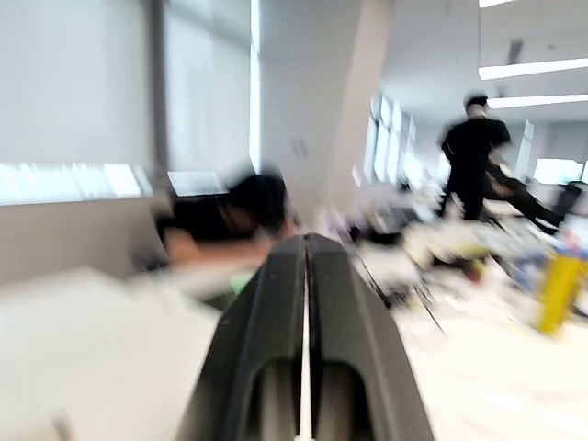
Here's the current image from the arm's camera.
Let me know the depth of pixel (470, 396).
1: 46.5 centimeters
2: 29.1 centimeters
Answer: 1
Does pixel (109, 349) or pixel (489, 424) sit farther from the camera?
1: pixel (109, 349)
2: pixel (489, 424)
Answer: 1
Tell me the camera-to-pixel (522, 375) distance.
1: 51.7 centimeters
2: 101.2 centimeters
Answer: 1
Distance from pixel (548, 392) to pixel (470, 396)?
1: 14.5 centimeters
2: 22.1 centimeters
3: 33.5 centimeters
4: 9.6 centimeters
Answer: 1
